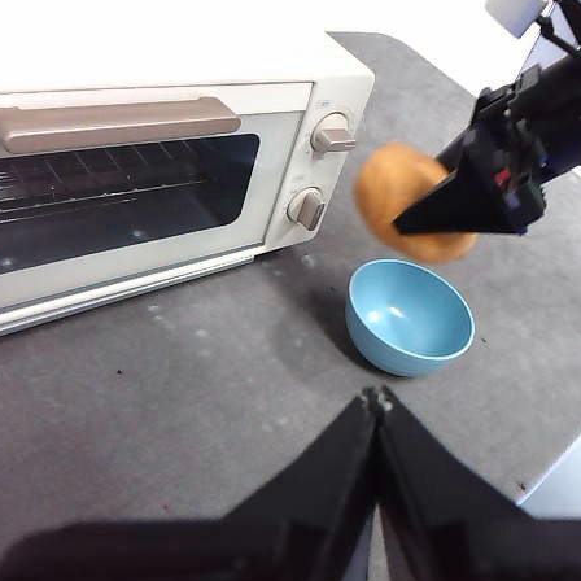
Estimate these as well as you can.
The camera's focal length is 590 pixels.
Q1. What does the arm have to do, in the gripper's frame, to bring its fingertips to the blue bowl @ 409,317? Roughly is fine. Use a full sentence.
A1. The gripper should go 0.03 m to the right, 0.15 m down and 0.41 m forward.

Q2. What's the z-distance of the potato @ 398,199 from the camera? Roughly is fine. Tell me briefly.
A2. 0.43 m or so.

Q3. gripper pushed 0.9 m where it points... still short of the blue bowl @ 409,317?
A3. No.

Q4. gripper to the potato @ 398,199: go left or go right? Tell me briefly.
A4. Right, no doubt.

